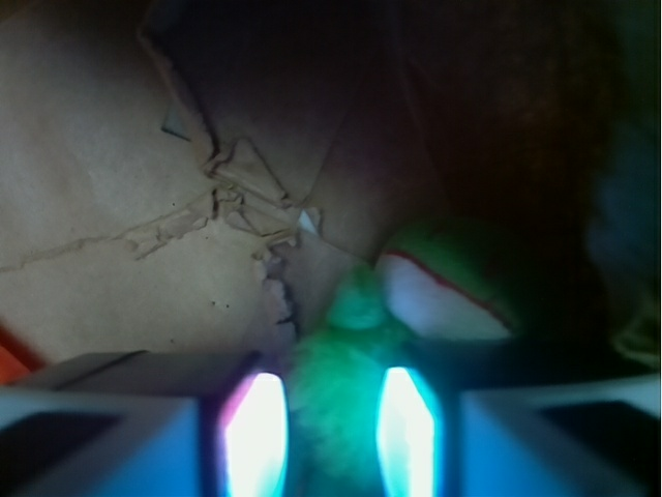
(1) What depth does the camera see the spot at pixel (159,220) at?
Solution: Roughly 86 millimeters
(2) What depth does the camera see the spot at pixel (46,286) at?
Solution: Roughly 82 millimeters
(3) Next, the distance between the spot at pixel (92,182) and the spot at pixel (159,220).
Solution: Roughly 19 millimeters
